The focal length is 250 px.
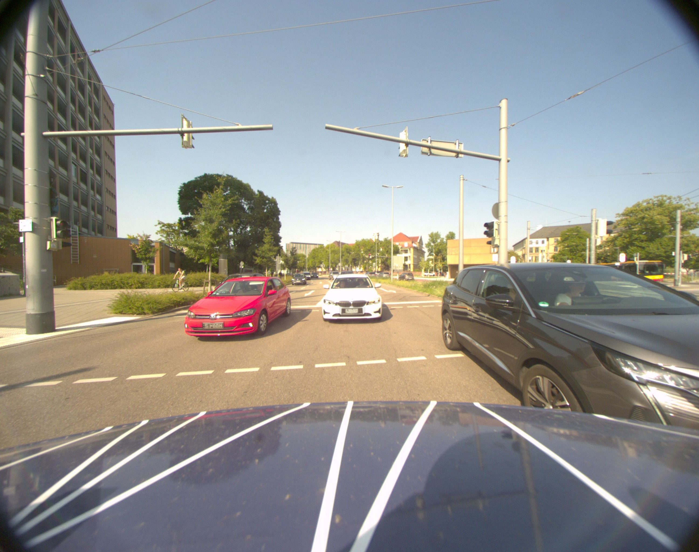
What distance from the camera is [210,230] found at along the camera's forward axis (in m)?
13.8

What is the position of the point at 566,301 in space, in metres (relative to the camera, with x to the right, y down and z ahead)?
(2.86, 0.30, 3.24)

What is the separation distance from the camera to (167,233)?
66770 mm

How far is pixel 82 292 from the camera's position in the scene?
18420 millimetres

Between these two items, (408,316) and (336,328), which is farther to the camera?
(408,316)

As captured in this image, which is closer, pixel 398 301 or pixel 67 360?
pixel 67 360

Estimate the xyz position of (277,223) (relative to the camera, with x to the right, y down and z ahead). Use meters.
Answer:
(-13.43, -10.06, 45.06)

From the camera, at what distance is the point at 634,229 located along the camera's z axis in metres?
61.2

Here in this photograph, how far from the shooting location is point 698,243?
57198mm

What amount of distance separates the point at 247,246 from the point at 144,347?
137 feet

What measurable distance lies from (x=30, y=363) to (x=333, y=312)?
634 cm

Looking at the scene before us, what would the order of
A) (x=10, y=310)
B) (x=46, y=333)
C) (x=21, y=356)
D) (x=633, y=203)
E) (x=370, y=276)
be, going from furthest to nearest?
(x=633, y=203) > (x=370, y=276) > (x=10, y=310) > (x=46, y=333) > (x=21, y=356)

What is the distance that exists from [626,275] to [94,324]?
2147 inches

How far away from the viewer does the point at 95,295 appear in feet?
52.8

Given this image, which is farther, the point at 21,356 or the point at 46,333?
the point at 46,333

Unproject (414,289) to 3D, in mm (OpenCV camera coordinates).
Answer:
(4756, 815, 18486)

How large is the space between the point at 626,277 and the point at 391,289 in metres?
37.9

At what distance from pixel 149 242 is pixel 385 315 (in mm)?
25748

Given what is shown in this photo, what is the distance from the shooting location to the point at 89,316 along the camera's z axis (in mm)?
9542

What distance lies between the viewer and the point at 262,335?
20.1 feet

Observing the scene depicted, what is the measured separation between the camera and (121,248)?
87.0 ft

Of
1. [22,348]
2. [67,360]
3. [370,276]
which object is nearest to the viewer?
[67,360]

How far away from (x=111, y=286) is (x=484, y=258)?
166ft
